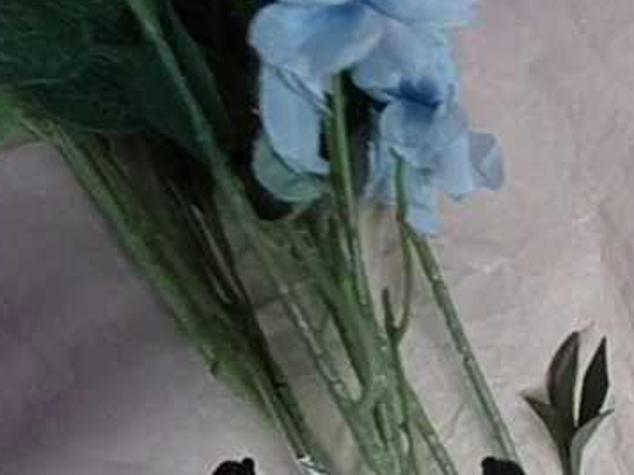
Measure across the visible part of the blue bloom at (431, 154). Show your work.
Actual size ≈ 3.5 cm
Endpoints: (382, 202), (467, 120)
Size in pixels = √((467 - 382)² + (202 - 120)²) = 118 px
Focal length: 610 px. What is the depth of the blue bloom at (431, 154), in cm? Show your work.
Depth = focal length · actual size / size in pixels = 610 · 3.5 / 118 = 18.1 cm
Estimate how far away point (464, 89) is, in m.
0.239
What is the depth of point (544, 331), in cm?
20.8
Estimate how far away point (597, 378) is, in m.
0.197
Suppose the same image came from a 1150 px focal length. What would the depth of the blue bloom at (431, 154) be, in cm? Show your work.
Depth = focal length · actual size / size in pixels = 1150 · 3.5 / 118 = 34.1 cm
